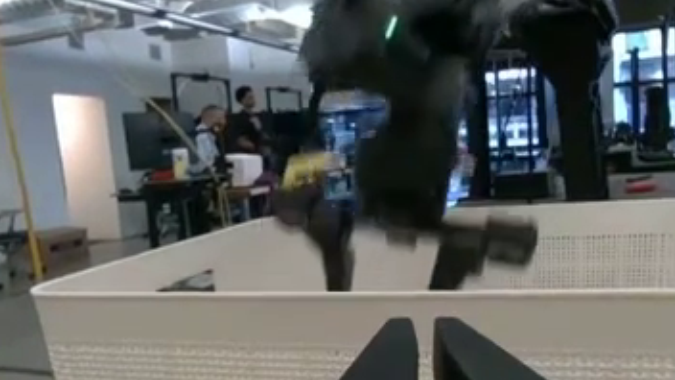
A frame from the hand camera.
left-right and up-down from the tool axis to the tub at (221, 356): 7.3cm left, 9.3cm down
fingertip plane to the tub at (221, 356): 14.5cm
